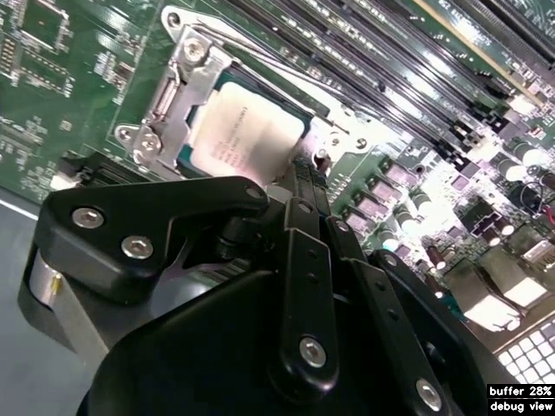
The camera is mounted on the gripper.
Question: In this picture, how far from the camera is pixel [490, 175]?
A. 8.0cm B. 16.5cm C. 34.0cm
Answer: B

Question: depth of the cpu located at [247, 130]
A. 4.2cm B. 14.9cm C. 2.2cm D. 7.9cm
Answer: B

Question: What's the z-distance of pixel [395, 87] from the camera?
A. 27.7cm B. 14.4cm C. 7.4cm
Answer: B

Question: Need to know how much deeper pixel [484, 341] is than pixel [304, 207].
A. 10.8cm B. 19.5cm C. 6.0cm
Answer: C

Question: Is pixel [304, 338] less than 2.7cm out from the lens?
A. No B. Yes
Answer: A

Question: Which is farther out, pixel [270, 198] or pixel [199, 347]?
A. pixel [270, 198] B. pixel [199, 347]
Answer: A

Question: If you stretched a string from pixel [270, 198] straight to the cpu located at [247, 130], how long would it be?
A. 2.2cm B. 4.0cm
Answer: B

